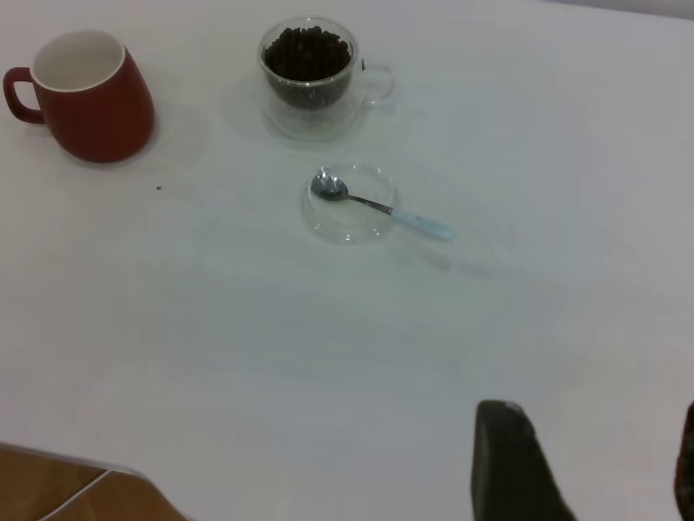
Answer this for the image: the surface at (528, 356) closer to the camera than the surface at (260, 94)?
Answer: yes
Which of these is closer to the viewer: the surface at (114, 293) or the surface at (132, 466)?
Answer: the surface at (132, 466)
Quick check: how far is the surface at (79, 287) from the surface at (236, 320)?
Answer: 13.2 cm
Guess how far the surface at (79, 287) is from the lens.
Answer: 53.5 cm
